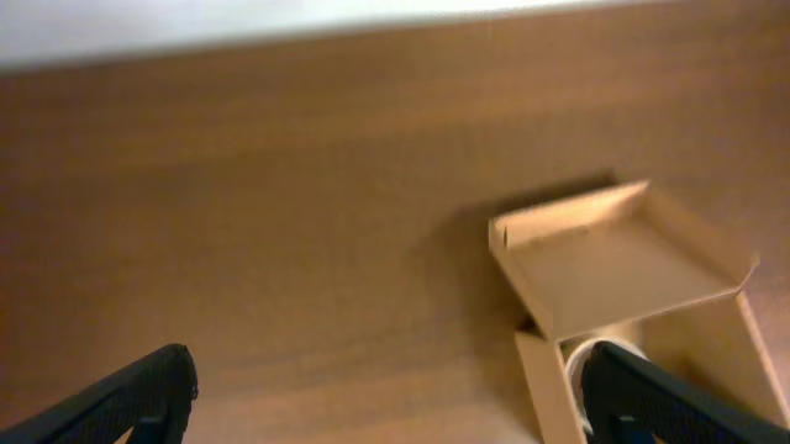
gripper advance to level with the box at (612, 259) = 289 mm.
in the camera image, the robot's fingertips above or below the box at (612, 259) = Below.
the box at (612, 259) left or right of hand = Right.
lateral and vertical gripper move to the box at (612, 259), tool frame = 227 mm right, 147 mm down.
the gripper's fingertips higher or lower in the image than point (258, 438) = Higher.
